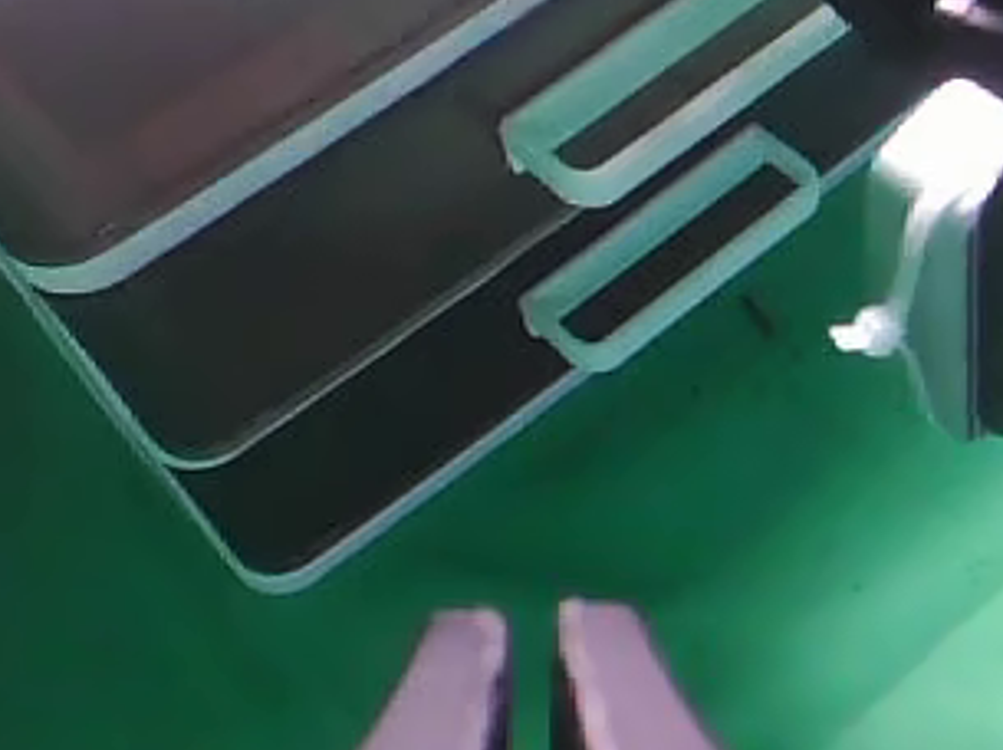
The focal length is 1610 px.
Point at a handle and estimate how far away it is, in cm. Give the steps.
Pixel: (547, 310)
Opposite edges: (553, 345), (800, 159)
Size in the image = √((800 − 553)² + (345 − 159)²) = 309 px
Real size ≈ 10.3 cm
Distance = focal length × real size ÷ size in the image = 1610 × 10.3 ÷ 309 = 53.7 cm
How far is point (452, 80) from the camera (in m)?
0.411
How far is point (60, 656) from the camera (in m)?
0.536
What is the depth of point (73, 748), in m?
0.518
